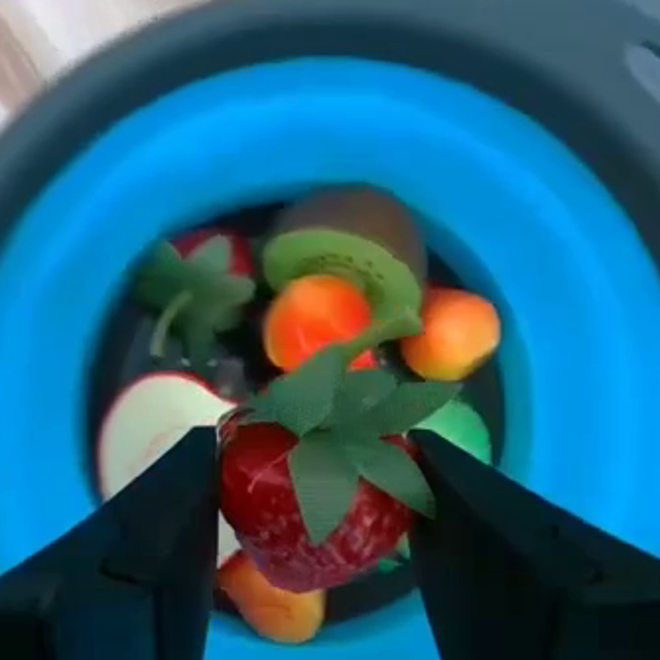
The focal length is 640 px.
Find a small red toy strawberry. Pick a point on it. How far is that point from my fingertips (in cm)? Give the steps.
Where the fingertips would meet: at (316, 453), depth ≈ 10.9 cm
Small red toy strawberry: at (324, 483), depth ≈ 8.7 cm
Forward = object depth − fingertip depth = 8.7 − 10.9 = -2.2 cm
Right of the fingertips ≈ -0.1 cm
Down from the fingertips ≈ 0.0 cm
Distance = √(forward² + right² + down²) = √((-2.2)² + (-0.1)² + 0.0²) = 2.2 cm
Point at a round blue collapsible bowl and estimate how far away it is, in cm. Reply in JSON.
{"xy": [460, 99], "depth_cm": 16.8}
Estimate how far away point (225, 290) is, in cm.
18.7
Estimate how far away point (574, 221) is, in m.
0.176
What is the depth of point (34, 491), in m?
0.163
